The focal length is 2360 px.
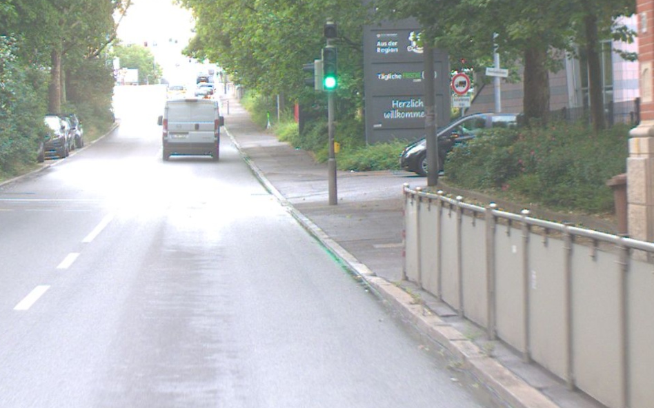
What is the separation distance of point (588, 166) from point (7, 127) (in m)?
26.5

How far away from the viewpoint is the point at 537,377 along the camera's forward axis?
45.5 feet

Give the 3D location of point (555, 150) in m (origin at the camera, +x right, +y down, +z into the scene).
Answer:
(4.03, -0.94, 41.91)

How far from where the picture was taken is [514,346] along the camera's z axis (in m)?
15.9

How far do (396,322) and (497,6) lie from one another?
2446cm

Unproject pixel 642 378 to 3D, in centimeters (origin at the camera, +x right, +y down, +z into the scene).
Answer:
(148, 81, 1117)

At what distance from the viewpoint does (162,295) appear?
21797 mm

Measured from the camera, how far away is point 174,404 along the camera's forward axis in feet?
43.3

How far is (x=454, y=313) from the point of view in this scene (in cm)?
1858

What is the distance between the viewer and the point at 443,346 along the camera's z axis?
18332mm

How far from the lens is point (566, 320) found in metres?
13.7

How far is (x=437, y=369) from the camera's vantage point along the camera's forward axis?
15044 millimetres

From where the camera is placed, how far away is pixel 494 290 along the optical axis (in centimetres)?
1735

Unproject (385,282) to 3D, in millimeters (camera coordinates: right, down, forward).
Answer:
(595, 793, 23905)
